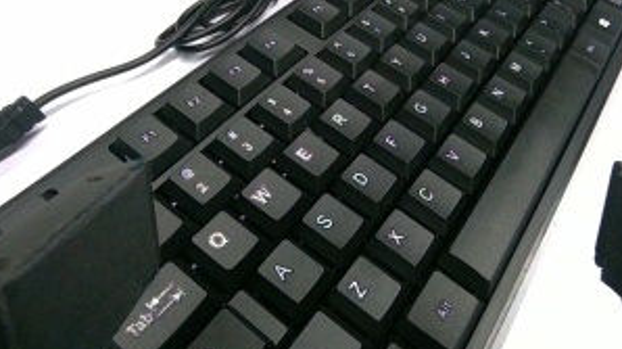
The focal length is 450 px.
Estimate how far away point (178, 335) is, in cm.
10.9
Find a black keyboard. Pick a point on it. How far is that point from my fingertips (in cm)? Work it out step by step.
Where the fingertips would meet: at (374, 176), depth ≈ 11.4 cm
Black keyboard: at (362, 149), depth ≈ 15.5 cm
Forward = object depth − fingertip depth = 15.5 − 11.4 = 4.1 cm
Right of the fingertips ≈ -0.1 cm
Down from the fingertips ≈ -0.6 cm
Straight-line distance = √(forward² + right² + down²) = √(4.1² + (-0.1)² + (-0.6)²) = 4.1 cm
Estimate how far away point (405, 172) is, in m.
0.148
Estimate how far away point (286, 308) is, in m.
0.118
